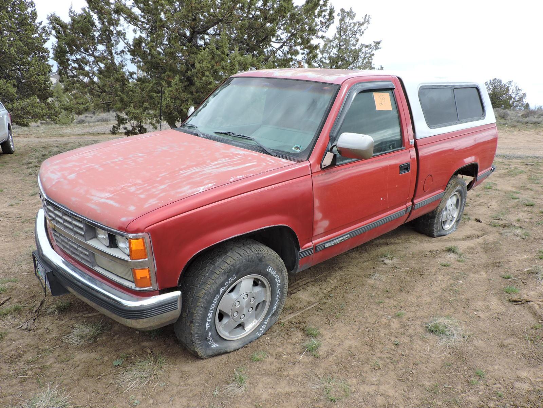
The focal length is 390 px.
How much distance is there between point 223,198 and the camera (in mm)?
2416

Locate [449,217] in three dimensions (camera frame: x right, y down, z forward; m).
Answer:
(2.28, 0.17, 4.99)

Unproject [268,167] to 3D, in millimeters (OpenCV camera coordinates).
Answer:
(-20, -255, 2746)

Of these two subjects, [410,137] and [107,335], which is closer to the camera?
[107,335]

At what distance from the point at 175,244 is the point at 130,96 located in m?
8.59

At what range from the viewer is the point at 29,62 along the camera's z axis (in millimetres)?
10477

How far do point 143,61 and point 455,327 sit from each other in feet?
31.1

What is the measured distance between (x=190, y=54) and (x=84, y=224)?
8.34 meters

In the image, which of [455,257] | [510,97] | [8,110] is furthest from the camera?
[510,97]

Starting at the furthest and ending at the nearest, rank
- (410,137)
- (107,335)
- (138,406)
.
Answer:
(410,137)
(107,335)
(138,406)

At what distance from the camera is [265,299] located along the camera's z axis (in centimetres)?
296

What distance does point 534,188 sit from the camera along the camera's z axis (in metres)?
6.99

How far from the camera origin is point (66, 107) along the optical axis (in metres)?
10.9

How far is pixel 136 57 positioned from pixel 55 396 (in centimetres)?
935

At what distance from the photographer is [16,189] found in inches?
280

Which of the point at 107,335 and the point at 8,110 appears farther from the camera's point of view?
the point at 8,110

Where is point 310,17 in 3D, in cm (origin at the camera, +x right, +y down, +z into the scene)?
(112, -538, 1126)

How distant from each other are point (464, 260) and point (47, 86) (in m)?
11.4

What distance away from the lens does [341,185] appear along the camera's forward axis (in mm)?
3104

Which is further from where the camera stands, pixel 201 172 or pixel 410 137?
pixel 410 137

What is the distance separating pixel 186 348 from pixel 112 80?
29.5 ft

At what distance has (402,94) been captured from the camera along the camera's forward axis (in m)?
3.76

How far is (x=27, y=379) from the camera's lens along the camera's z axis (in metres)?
2.57
